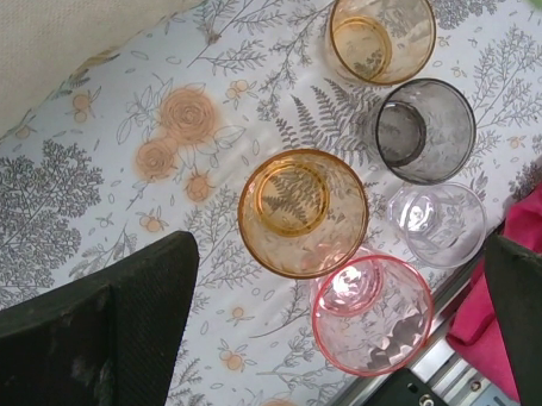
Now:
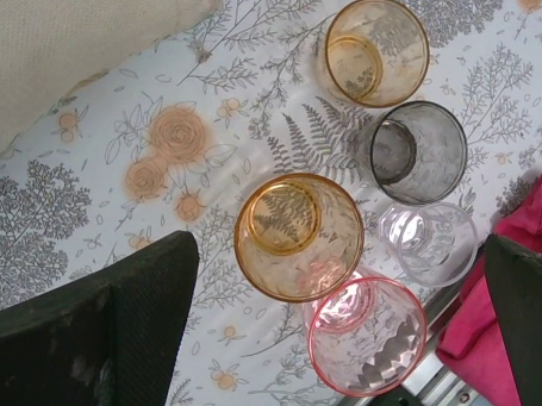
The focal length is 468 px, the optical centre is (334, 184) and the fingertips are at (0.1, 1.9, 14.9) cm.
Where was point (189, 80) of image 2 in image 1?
[199, 62]
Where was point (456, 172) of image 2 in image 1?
[465, 151]
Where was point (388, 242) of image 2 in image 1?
[398, 225]
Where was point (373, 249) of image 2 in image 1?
[382, 232]
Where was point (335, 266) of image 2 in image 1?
[342, 246]
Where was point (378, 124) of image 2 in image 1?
[384, 101]
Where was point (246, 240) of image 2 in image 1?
[253, 221]
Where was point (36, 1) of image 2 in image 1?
out of view
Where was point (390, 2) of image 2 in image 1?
out of view
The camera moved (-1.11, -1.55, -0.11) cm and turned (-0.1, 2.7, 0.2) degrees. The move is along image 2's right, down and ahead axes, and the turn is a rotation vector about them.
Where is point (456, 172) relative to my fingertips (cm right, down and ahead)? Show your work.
In image 1: (465, 151)
Lens distortion: small
Corrected for the turn = (465, 151) rotated by (0.1, -2.7, -0.2) degrees = (441, 150)
Parallax in y = 150 - 172 = -22 px
Pixels from centre = 150 - 184 = -34 px
Depth = (focal length × move down - pixels from centre × move ahead) / parallax = (468 × (-1.55) - (-34) × (-0.11)) / (-22) = (-725.4 - 3.74) / (-22) = -729.14 / (-22) = 33.1 cm
Right of the camera = (x - centre x) × depth / focal length = (456 - 334) × 33.1 / 468 = 8.6 cm
Down from the camera = (y - centre y) × depth / focal length = (172 - 184) × 33.1 / 468 = -0.8 cm
Offset = (right, down, depth) - fingertips = (8.6, -0.8, 33.1) - (0.1, 1.9, 14.9) = (8.5, -2.7, 18.2) cm
Between the fingers? no
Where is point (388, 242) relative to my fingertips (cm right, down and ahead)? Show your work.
In image 1: (398, 225)
Lens distortion: small
Corrected for the turn = (398, 225) rotated by (0.1, -2.7, -0.2) degrees = (376, 224)
Parallax in y = 224 - 242 = -18 px
Pixels from centre = 224 - 184 = 40 px
Depth = (focal length × move down - pixels from centre × move ahead) / parallax = (468 × (-1.55) - 40 × (-0.11)) / (-18) = (-725.4 - (-4.4)) / (-18) = -721 / (-18) = 40.1 cm
Right of the camera = (x - centre x) × depth / focal length = (388 - 334) × 40.1 / 468 = 4.6 cm
Down from the camera = (y - centre y) × depth / focal length = (242 - 184) × 40.1 / 468 = 5.0 cm
Offset = (right, down, depth) - fingertips = (4.6, 5.0, 40.1) - (0.1, 1.9, 14.9) = (4.5, 3.1, 25.2) cm
Between the fingers? no
